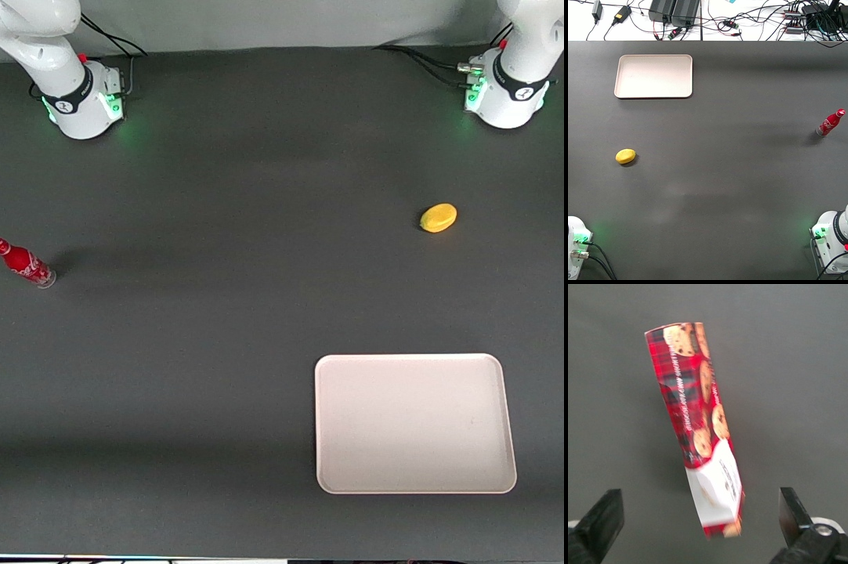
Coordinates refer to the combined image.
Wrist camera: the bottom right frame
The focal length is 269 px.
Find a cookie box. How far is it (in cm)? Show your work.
Location: (696, 419)
Edges: (672, 323), (725, 536)
Span in pixels = √((725 − 672)² + (536 − 323)²) = 219 px
True span ≈ 24.2 cm
Depth = focal length × true span ÷ span in pixels = 269 × 24.2 ÷ 219 = 29.7 cm
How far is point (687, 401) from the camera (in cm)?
27.2
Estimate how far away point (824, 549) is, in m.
0.092
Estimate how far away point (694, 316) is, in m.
0.343
